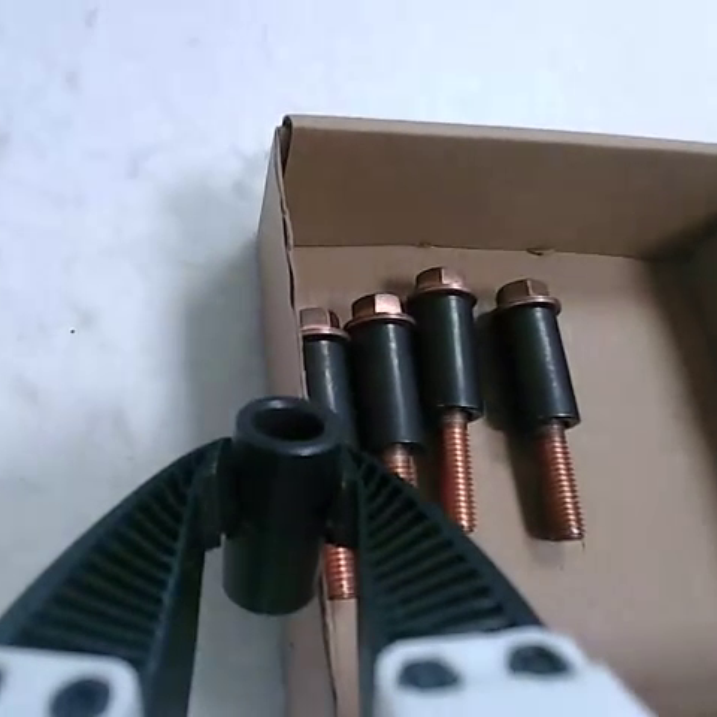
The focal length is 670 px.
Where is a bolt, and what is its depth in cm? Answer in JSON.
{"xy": [528, 309], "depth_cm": 20.5}
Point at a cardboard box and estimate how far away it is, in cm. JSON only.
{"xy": [650, 235], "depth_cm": 22.7}
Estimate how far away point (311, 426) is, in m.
0.133
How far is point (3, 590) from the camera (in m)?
0.162
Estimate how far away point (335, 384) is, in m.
0.182
